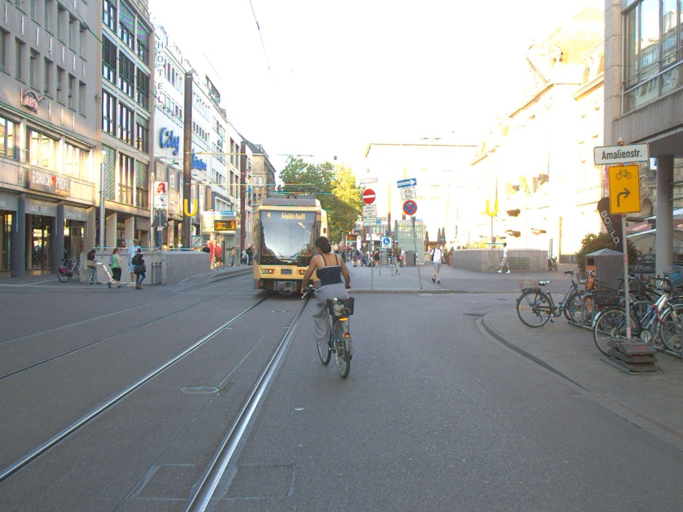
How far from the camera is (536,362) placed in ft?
34.6

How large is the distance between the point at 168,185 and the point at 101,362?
50.5 m

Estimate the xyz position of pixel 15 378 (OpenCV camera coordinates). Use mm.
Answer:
(-3950, 1409, 8927)

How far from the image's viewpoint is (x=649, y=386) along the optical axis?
848cm

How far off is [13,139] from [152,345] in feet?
88.1

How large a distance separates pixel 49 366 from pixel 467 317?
1040cm

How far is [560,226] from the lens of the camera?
72.8 metres

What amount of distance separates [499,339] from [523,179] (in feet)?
222

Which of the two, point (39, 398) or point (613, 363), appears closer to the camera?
point (39, 398)

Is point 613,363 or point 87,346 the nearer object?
point 613,363

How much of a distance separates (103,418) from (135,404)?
58cm

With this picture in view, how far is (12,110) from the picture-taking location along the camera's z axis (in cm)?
3374

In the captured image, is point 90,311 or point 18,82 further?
point 18,82

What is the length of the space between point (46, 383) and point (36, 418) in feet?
6.21

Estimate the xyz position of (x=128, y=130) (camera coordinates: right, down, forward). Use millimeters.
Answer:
(-15402, -8635, 52741)

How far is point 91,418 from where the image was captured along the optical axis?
22.4ft

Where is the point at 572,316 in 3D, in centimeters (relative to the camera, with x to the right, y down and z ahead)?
(491, 123, 1509)

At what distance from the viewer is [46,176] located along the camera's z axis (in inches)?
1464

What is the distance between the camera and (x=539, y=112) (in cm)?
7783

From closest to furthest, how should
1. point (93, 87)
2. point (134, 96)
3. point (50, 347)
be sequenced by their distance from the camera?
point (50, 347) < point (93, 87) < point (134, 96)

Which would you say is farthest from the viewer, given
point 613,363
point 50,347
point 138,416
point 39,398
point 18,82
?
point 18,82

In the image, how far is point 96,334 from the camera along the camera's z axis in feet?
44.8

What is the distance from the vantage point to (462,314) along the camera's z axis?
59.5ft
